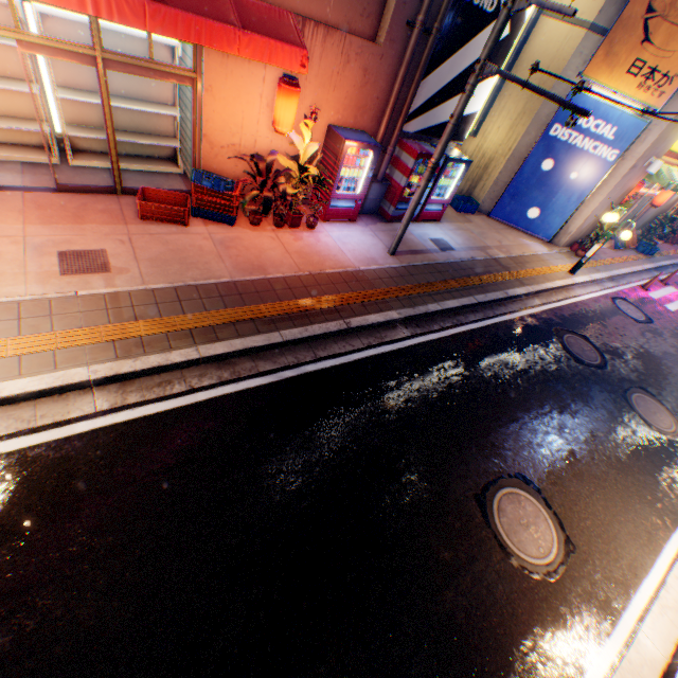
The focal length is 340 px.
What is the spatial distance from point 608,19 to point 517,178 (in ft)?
14.3

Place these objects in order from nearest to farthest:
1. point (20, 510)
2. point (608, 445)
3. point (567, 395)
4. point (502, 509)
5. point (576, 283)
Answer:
point (20, 510)
point (502, 509)
point (608, 445)
point (567, 395)
point (576, 283)

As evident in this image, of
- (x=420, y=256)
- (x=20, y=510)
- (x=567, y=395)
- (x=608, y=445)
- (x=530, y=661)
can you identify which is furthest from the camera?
(x=420, y=256)

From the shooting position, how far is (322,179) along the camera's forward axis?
8.03 m

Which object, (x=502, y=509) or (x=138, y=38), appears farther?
(x=138, y=38)

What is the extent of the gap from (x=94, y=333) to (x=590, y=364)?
35.4ft

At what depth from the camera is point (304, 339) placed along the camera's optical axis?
242 inches

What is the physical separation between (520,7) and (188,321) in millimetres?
7472

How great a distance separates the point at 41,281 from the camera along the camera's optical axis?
17.1 ft

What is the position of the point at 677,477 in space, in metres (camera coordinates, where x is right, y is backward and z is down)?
(6.86, -6.87, 2.80)

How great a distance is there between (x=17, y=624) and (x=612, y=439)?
9.47m

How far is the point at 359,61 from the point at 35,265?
7.52 metres

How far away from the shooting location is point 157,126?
812 centimetres

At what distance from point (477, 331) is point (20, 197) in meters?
9.80

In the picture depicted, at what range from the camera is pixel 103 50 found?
18.4ft

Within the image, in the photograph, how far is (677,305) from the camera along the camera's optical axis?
14.0 m

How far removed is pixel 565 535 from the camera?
5199 millimetres

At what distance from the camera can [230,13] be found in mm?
5418

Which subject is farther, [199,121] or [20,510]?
[199,121]

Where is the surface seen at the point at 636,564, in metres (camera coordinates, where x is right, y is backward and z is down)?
(4.59, -5.23, 3.48)

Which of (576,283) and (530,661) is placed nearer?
(530,661)

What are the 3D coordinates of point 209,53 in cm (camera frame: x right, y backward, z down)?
(-235, -614, -517)

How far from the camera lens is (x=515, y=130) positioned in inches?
467
